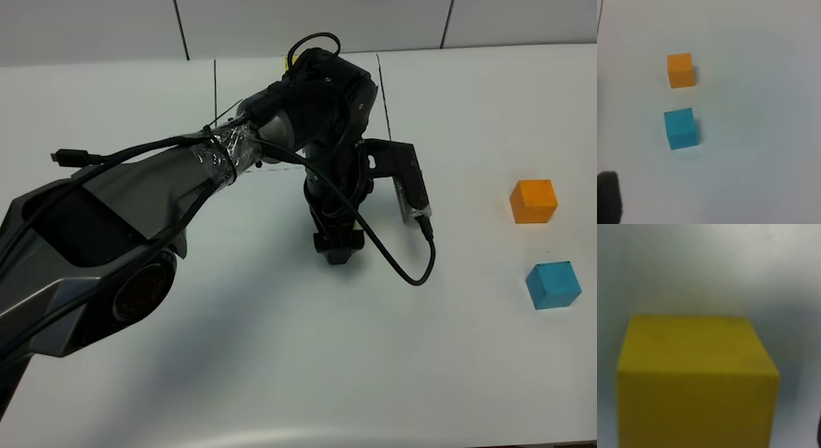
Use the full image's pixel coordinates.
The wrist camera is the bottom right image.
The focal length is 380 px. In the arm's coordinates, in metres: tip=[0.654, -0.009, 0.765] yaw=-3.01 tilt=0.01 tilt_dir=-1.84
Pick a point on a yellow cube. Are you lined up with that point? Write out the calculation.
Yellow cube: at (696, 383)
Going straight down, the gripper lands at: (688, 399)
Gap right in the image ≈ 0.002 m
Gap up in the image ≈ 0.021 m
Image right, in the arm's axes = (cos(yaw), sin(yaw)) = (cos(-3.01), sin(-3.01)) = (-0.991, -0.131)
Image up, in the arm's axes = (-sin(yaw), cos(yaw)) = (0.131, -0.991)
Move = gap right × image right + gap up × image up = 0.002 × (-0.991, -0.131) + 0.021 × (0.131, -0.991) = (0.001, -0.021) m
New position = tip + move = (0.654, -0.009) + (0.001, -0.021) = (0.655, -0.030) m
Length of the move = √(0.001² + (-0.021)²) = 0.021 m
Lined up (within 0.02 m)? 0.021 ≥ 0.02, so no
